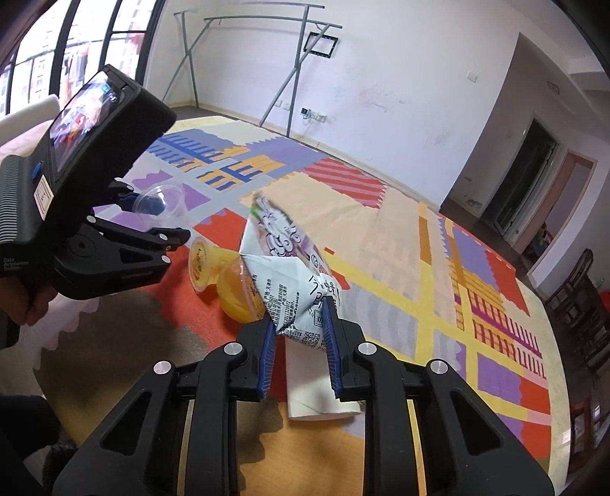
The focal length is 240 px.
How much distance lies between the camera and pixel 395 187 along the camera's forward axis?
2162 millimetres

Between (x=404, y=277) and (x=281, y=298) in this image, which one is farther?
(x=404, y=277)

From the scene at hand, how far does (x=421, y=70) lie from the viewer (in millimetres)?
1437

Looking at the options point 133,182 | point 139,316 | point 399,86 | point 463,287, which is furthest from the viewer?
point 399,86

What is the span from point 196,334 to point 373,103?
2.296 meters

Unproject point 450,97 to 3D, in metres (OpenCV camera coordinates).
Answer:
(1.313, -1.357, 1.464)

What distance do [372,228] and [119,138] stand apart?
368mm

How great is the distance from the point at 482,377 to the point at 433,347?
0.098 metres

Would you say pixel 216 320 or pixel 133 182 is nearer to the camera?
pixel 216 320

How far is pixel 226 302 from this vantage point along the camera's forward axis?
16.7 centimetres

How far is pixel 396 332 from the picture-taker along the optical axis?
228mm

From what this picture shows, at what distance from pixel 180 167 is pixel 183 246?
0.636 feet

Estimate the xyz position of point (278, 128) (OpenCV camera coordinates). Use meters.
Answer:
(-0.275, -1.295, 2.260)

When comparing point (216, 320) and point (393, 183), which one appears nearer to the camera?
point (216, 320)

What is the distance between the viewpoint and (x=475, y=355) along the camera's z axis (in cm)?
23.0

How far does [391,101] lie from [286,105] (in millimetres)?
1046

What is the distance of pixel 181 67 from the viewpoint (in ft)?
6.175

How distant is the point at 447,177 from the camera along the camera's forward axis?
6.139 ft

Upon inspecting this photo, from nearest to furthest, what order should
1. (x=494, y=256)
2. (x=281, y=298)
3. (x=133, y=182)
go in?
(x=281, y=298), (x=133, y=182), (x=494, y=256)

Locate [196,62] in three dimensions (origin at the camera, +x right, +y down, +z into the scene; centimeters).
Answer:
(-138.4, -239.3, 204.1)

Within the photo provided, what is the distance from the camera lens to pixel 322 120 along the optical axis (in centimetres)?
208.7

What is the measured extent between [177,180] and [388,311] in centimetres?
34.1

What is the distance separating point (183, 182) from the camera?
0.307m
